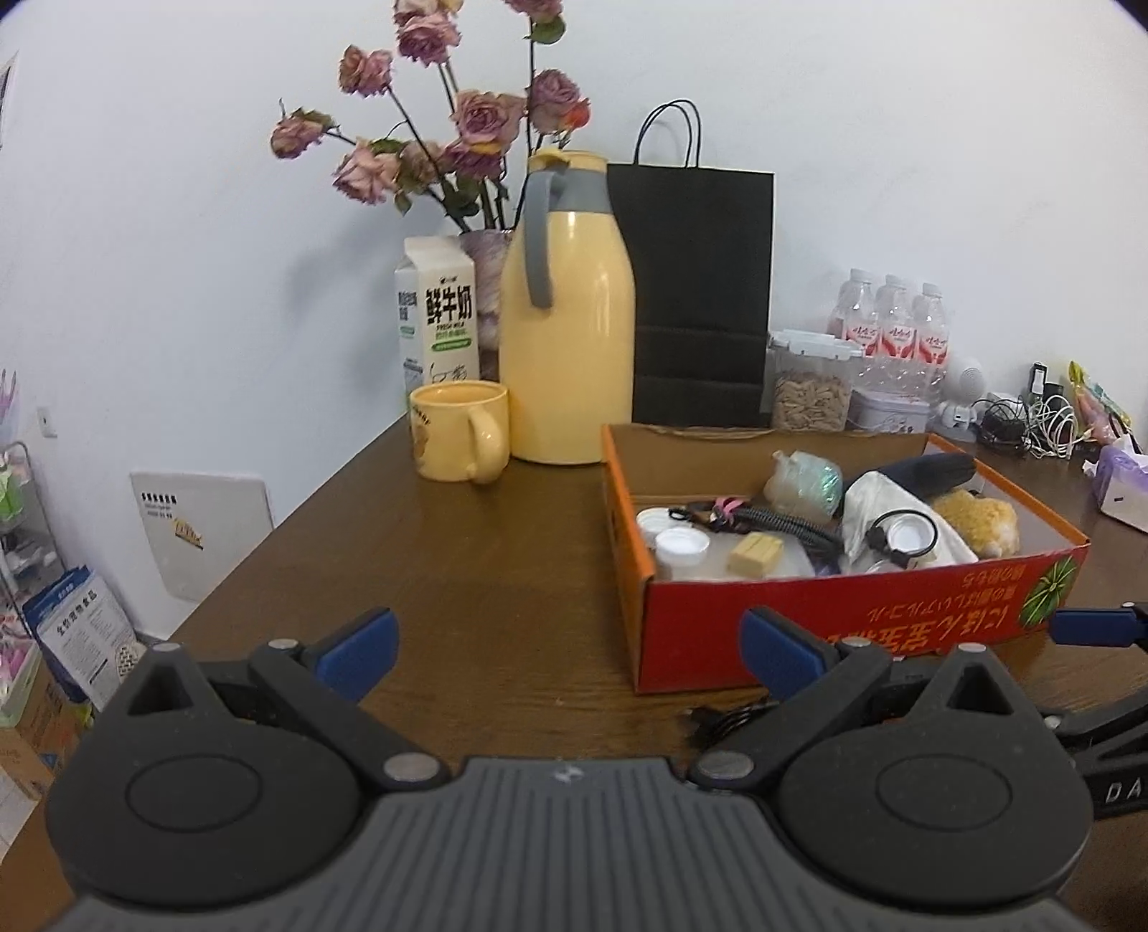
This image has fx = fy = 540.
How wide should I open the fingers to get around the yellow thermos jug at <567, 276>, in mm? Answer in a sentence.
The width across the yellow thermos jug at <567, 276> works out to 131 mm.
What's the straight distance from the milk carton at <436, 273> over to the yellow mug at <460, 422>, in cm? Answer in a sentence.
From the milk carton at <436, 273> to the yellow mug at <460, 422> it is 20 cm.
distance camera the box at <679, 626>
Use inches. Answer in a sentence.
The camera is separated from the box at <679, 626> by 9 in.
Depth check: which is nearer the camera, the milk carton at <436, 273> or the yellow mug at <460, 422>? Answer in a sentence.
Out of the milk carton at <436, 273> and the yellow mug at <460, 422>, closest to the camera is the yellow mug.
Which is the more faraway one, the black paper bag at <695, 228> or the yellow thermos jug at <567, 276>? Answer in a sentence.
Of the black paper bag at <695, 228> and the yellow thermos jug at <567, 276>, the more remote from the camera is the black paper bag.
